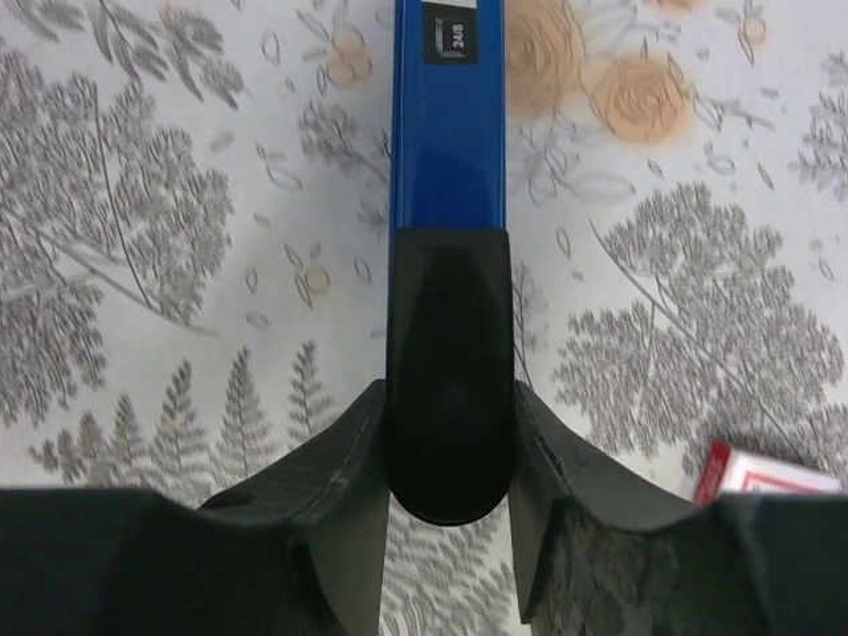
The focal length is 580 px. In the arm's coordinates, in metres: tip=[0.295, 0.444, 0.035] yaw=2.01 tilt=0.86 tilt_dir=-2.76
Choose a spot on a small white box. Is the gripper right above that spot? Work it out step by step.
Small white box: pixel (738, 471)
Spot straight below the gripper: (450, 394)
Error right in the image ≈ 0.089 m
Error up in the image ≈ -0.026 m
Image right, in the arm's axes = (cos(yaw), sin(yaw)) = (cos(2.01), sin(2.01)) = (-0.425, 0.905)
Image up, in the arm's axes = (-sin(yaw), cos(yaw)) = (-0.905, -0.425)
Move = error right * image right + error up * image up = 0.089 * (-0.425, 0.905) + (-0.026) * (-0.905, -0.425) = (-0.014, 0.092) m
Goal = tip + move = (0.295, 0.444) + (-0.014, 0.092) = (0.281, 0.536) m
Length of the move = sqrt((-0.014)^2 + 0.092^2) = 0.093 m
Lined up (within 0.02 m)? 0.093 >= 0.02, so no
